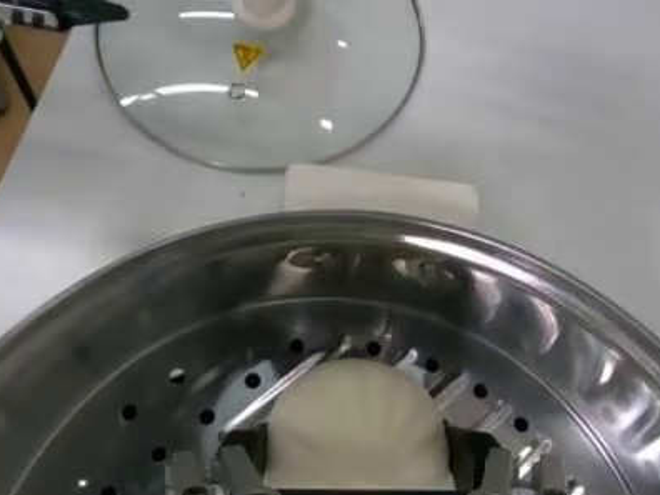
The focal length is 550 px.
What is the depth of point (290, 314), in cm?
24.5
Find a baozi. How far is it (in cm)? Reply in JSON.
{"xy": [355, 425], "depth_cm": 22.8}
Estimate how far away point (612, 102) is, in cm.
49.3
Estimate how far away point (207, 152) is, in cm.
43.9
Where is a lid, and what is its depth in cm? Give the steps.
Pixel: (257, 75)
Opposite edges: (109, 85), (414, 85)
Size in the image = 414 - 109 = 305 px
Actual size ≈ 25.5 cm
Depth = focal length × actual size / size in the image = 550 × 25.5 / 305 = 46.0 cm
